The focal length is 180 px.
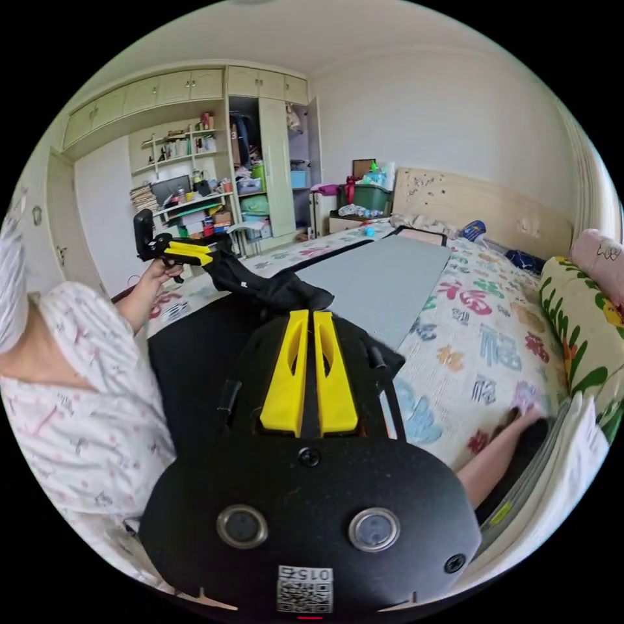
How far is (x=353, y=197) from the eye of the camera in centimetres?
180.5

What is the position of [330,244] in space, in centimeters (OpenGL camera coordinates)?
(10.8, 44.2, -104.9)

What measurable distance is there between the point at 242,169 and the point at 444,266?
2.579 metres

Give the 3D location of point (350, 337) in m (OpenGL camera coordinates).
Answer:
(0.020, -0.010, -0.097)

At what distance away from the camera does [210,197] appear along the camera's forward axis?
1.760m

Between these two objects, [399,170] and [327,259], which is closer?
[327,259]

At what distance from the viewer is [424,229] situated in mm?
1334

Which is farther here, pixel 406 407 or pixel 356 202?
pixel 356 202

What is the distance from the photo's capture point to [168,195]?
1.580m

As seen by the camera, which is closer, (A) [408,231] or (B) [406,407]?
(B) [406,407]

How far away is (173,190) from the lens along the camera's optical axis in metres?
1.612

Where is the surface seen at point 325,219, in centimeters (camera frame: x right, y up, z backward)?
(16.6, 127.5, -219.0)

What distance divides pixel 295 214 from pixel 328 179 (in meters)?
0.838

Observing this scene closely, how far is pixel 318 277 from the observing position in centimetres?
65.5

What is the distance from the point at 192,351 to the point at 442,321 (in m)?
0.642

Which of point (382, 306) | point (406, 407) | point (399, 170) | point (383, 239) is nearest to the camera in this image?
point (406, 407)

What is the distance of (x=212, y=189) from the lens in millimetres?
1886

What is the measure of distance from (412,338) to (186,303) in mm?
723

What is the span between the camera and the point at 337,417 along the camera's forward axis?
6.0cm

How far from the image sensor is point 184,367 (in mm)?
346

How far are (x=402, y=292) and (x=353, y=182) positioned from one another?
6.080ft

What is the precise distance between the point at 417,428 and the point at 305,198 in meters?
3.270

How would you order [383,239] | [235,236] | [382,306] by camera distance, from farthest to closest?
1. [235,236]
2. [383,239]
3. [382,306]
